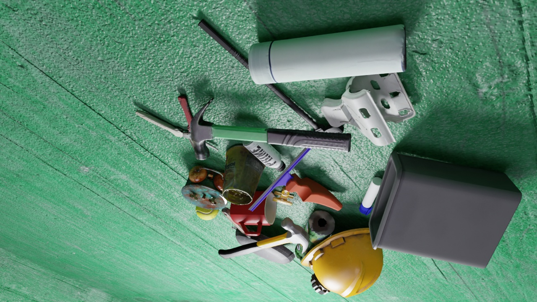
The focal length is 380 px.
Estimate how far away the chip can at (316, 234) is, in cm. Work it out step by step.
Opposite edges: (323, 210), (300, 260)
Real size across the line of sight ≈ 15.3 cm
Size in the image = sqrt((323 - 300)^2 + (260 - 210)^2) = 55 px
Distance = focal length * real size / size in the image = 380 * 15.3 / 55 = 105.7 cm
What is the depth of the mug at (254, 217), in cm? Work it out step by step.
Opposite edges: (229, 211), (276, 211)
Real size across the line of sight ≈ 12.0 cm
Size in the image = 276 - 229 = 47 px
Distance = focal length * real size / size in the image = 380 * 12.0 / 47 = 97.0 cm
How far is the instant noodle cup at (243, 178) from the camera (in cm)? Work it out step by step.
Opposite edges: (241, 145), (241, 204)
Real size across the line of sight ≈ 13.5 cm
Size in the image = 204 - 145 = 59 px
Distance = focal length * real size / size in the image = 380 * 13.5 / 59 = 86.9 cm
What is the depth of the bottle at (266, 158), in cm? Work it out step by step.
Opposite edges: (247, 141), (281, 171)
Real size across the line of sight ≈ 9.7 cm
Size in the image = sqrt((281 - 247)^2 + (171 - 141)^2) = 45 px
Distance = focal length * real size / size in the image = 380 * 9.7 / 45 = 81.9 cm
